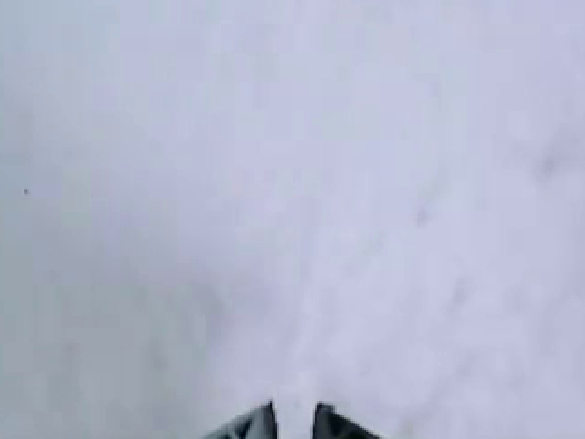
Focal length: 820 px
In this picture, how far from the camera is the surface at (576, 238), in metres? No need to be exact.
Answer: Around 0.17 m.
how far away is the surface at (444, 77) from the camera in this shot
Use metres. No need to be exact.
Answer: Around 0.18 m.
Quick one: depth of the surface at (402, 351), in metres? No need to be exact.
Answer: Around 0.16 m.
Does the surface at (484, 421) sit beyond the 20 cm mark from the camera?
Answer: Nope.
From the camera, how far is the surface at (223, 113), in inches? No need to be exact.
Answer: Around 7 in.
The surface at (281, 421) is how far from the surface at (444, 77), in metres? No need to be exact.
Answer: Around 0.08 m.
